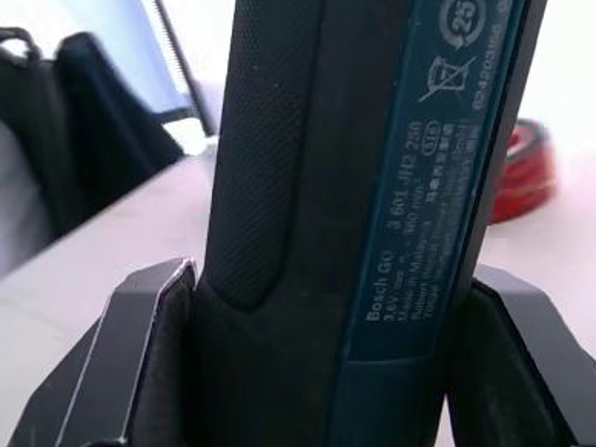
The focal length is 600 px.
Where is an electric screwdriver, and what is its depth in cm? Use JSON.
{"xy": [389, 13], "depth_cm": 5.9}
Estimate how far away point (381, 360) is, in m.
0.072
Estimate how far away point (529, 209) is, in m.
0.434
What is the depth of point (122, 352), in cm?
6.7
